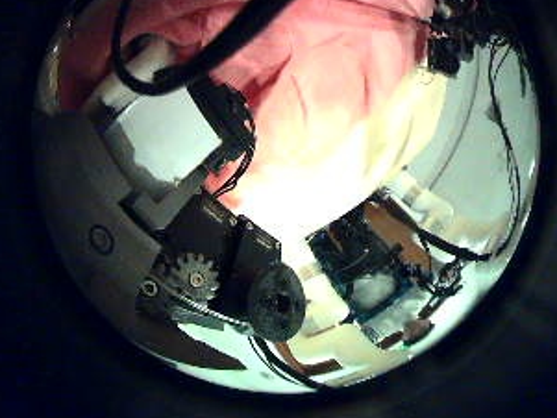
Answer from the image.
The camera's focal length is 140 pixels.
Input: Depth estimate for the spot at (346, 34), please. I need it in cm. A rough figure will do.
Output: 5 centimetres or so.
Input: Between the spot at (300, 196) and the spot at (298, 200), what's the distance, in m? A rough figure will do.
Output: Close to 0.01 metres.
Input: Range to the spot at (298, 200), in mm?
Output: Close to 258 millimetres.
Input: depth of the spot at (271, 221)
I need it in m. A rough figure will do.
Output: Depth: 0.28 metres.
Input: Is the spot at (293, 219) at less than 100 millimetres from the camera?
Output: no
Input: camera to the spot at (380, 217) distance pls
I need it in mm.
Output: Around 1530 millimetres.
